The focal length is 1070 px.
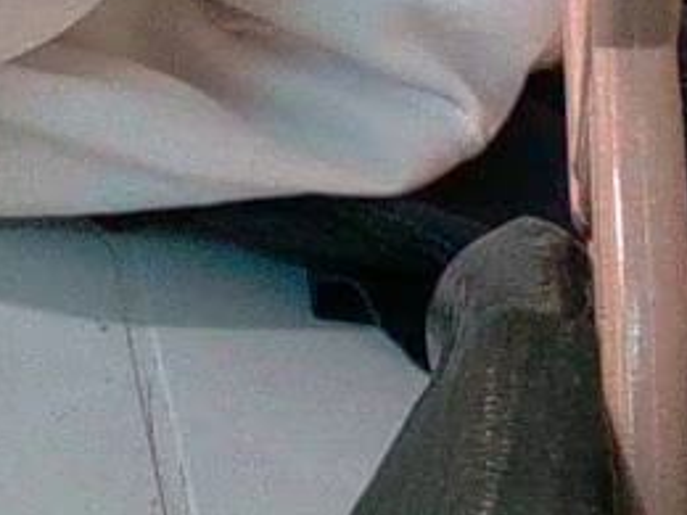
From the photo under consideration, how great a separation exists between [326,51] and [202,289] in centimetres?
6.0

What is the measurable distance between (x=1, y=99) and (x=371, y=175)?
2.53 inches

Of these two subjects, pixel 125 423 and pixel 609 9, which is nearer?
pixel 609 9

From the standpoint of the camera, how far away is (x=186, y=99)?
7.59 inches

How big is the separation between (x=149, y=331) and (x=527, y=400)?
160mm

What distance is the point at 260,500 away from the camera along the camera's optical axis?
192 mm

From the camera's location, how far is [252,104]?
7.90 inches

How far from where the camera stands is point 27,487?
182mm

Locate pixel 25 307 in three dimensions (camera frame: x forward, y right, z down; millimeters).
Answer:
(214, -58, 9)

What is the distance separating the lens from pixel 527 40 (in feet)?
0.668

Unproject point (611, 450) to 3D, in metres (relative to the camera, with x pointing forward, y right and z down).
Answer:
(0.067, 0.017, 0.012)

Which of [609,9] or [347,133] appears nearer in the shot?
[609,9]

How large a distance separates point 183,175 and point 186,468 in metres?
0.051

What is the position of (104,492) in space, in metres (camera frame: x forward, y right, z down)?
(0.185, -0.038, 0.038)

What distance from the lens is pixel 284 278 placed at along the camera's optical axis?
24.3 centimetres

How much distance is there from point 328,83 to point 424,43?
0.019 meters

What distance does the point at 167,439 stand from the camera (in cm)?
19.7

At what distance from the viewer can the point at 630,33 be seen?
0.242ft

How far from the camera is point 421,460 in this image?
0.216ft
